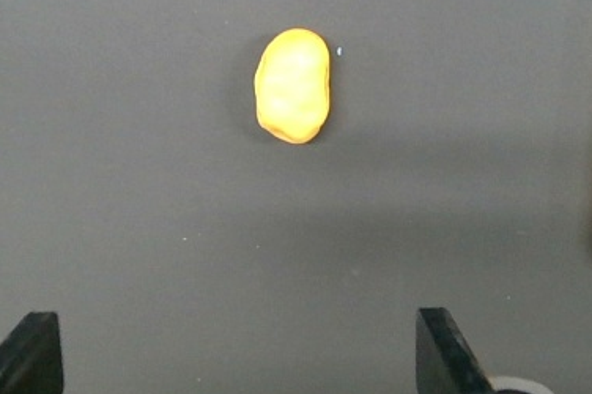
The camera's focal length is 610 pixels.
<question>The potato seen at [293, 85] — how wide is it in reality?</question>
<answer>0.063 m.</answer>
<question>distance from camera to the potato seen at [293, 85]?</question>
<answer>0.484 m.</answer>
<question>How big is the potato seen at [293, 85] along its longest side?</question>
<answer>0.092 m.</answer>
